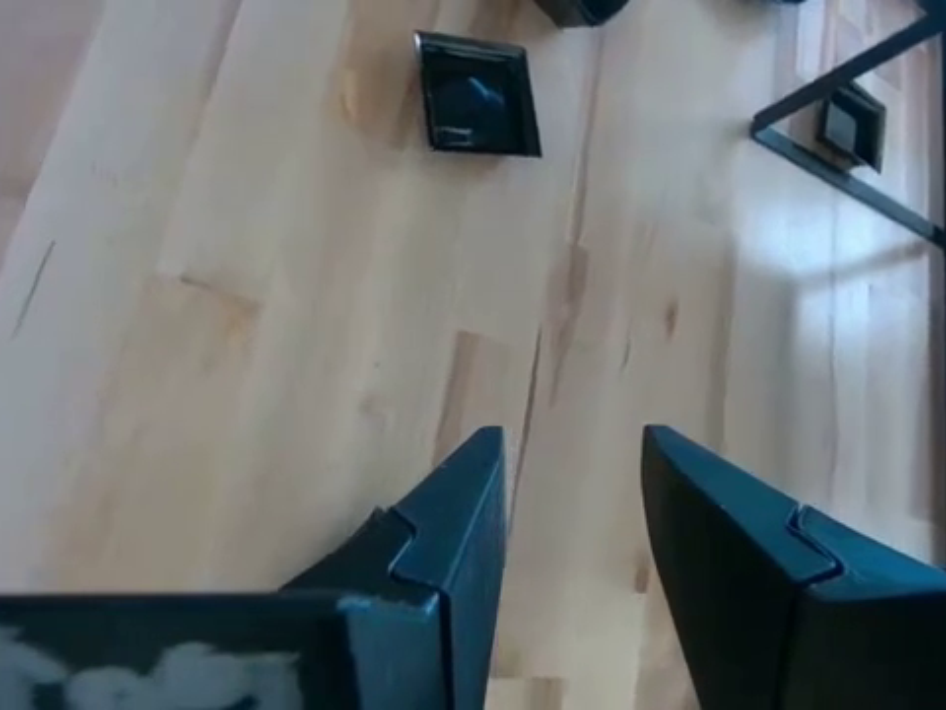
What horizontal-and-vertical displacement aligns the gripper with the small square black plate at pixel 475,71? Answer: left 1.5 inches and up 2.9 inches
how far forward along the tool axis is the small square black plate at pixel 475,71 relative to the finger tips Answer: about 10.3 inches
